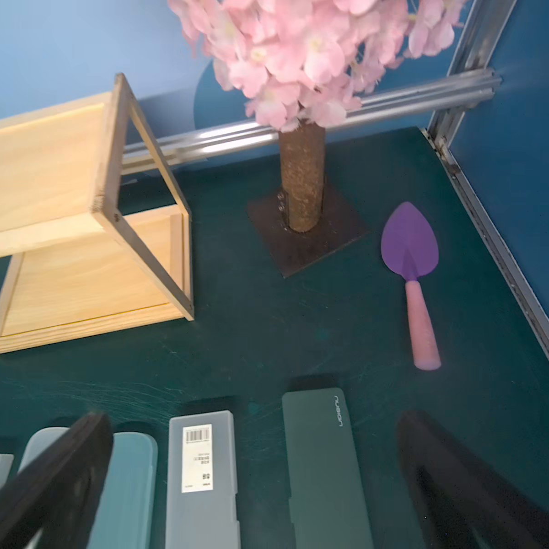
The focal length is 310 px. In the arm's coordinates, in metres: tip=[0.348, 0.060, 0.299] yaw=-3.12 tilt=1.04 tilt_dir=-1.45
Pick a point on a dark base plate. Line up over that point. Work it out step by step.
Dark base plate: at (294, 248)
Going straight down, the gripper lands at: (290, 460)
Error right in the picture ~ 0.025 m
Error up in the picture ~ 0.255 m
Picture right, in the arm's axes = (cos(yaw), sin(yaw)) = (cos(-3.12), sin(-3.12)) = (-1.000, -0.022)
Picture up, in the arm's axes = (-sin(yaw), cos(yaw)) = (0.022, -1.000)
Move = error right * picture right + error up * picture up = 0.025 * (-1.000, -0.022) + 0.255 * (0.022, -1.000) = (-0.019, -0.256) m
Target = tip + move = (0.348, 0.060) + (-0.019, -0.256) = (0.329, -0.196) m
Length of the move = sqrt((-0.019)**2 + (-0.256)**2) = 0.257 m
Already lined up (within 0.02 m)? 0.257 >= 0.02, so no
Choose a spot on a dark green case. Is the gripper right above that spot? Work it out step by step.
Dark green case: at (328, 506)
Going straight down, the gripper lands at: (290, 460)
Error right in the picture ~ 0.034 m
Error up in the picture ~ -0.036 m
Picture right, in the arm's axes = (cos(yaw), sin(yaw)) = (cos(-3.12), sin(-3.12)) = (-1.000, -0.022)
Picture up, in the arm's axes = (-sin(yaw), cos(yaw)) = (0.022, -1.000)
Move = error right * picture right + error up * picture up = 0.034 * (-1.000, -0.022) + (-0.036) * (0.022, -1.000) = (-0.035, 0.035) m
Target = tip + move = (0.348, 0.060) + (-0.035, 0.035) = (0.313, 0.095) m
Length of the move = sqrt((-0.035)**2 + 0.035**2) = 0.049 m
Lined up (within 0.02 m)? 0.049 >= 0.02, so no
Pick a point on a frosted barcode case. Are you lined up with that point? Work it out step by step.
Frosted barcode case: at (203, 488)
Going straight down, the gripper lands at: (290, 460)
Error right in the picture ~ -0.092 m
Error up in the picture ~ -0.024 m
Picture right, in the arm's axes = (cos(yaw), sin(yaw)) = (cos(-3.12), sin(-3.12)) = (-1.000, -0.022)
Picture up, in the arm's axes = (-sin(yaw), cos(yaw)) = (0.022, -1.000)
Move = error right * picture right + error up * picture up = -0.092 * (-1.000, -0.022) + (-0.024) * (0.022, -1.000) = (0.091, 0.026) m
Target = tip + move = (0.348, 0.060) + (0.091, 0.026) = (0.439, 0.086) m
Length of the move = sqrt(0.091**2 + 0.026**2) = 0.095 m
Lined up (within 0.02 m)? 0.095 >= 0.02, so no
